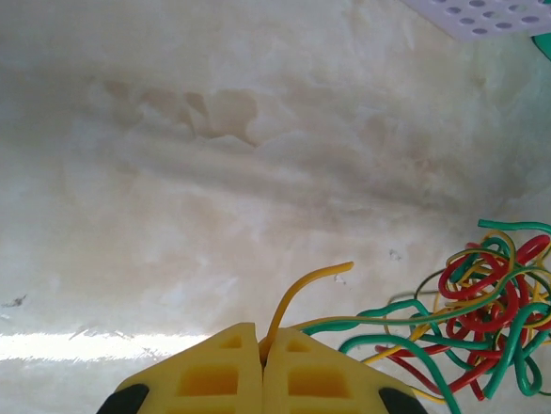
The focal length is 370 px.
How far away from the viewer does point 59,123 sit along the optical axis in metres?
0.152

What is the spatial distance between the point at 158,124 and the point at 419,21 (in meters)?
0.191

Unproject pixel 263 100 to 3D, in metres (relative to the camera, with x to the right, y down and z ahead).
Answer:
(-0.006, -0.057, 0.200)

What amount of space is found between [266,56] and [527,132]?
0.886 ft

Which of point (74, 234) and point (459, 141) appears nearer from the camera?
point (74, 234)

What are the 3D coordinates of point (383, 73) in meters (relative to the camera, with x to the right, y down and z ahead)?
(0.069, -0.085, 0.241)

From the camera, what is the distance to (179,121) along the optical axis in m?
0.178

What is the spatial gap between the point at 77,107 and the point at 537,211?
0.404 meters

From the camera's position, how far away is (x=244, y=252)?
20.6 centimetres

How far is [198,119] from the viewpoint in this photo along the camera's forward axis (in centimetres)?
18.2

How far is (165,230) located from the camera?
0.181 m

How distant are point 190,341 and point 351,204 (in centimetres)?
12.8

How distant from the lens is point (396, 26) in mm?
242

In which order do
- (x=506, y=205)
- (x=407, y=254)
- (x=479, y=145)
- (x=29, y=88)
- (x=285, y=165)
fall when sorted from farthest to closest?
1. (x=506, y=205)
2. (x=479, y=145)
3. (x=407, y=254)
4. (x=285, y=165)
5. (x=29, y=88)

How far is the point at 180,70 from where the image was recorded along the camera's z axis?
0.175 metres

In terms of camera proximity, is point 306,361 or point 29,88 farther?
point 29,88

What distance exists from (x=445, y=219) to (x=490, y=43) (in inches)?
5.56

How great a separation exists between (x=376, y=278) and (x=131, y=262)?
0.168 metres

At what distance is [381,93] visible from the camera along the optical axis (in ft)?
0.796

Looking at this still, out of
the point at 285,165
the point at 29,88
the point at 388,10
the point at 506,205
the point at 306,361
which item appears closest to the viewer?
the point at 306,361

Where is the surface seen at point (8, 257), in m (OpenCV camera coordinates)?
(-0.111, 0.021, 0.148)

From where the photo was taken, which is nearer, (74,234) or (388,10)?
(74,234)

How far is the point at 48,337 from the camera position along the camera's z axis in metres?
0.160
